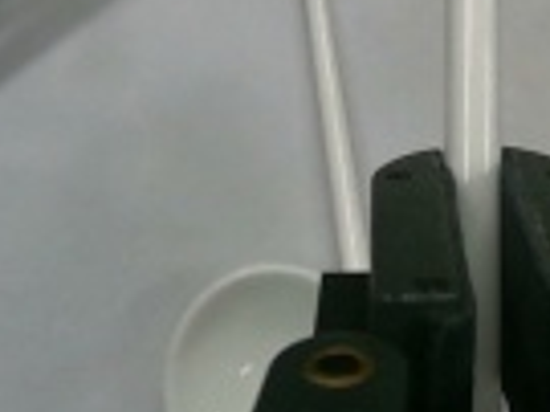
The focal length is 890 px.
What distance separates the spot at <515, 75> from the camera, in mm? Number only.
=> 199
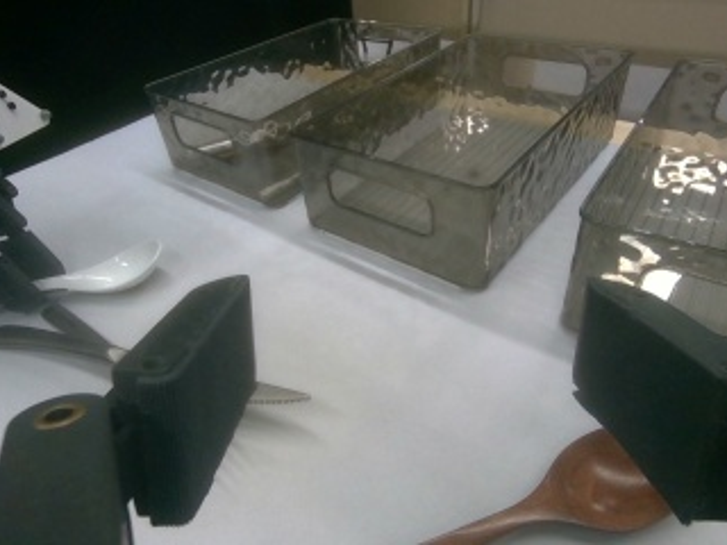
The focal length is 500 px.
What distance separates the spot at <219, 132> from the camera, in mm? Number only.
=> 404
